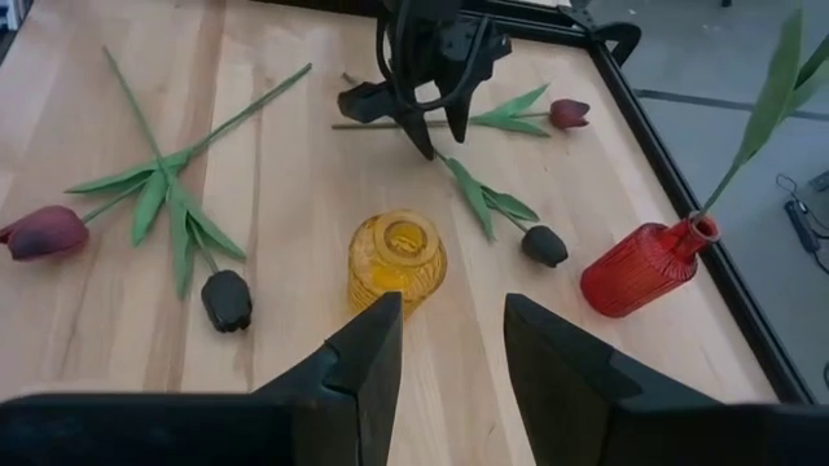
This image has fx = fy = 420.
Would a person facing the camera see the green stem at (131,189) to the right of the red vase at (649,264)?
Yes
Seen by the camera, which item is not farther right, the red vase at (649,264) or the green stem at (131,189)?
The green stem
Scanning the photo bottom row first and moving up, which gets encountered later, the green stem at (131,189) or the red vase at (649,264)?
The green stem
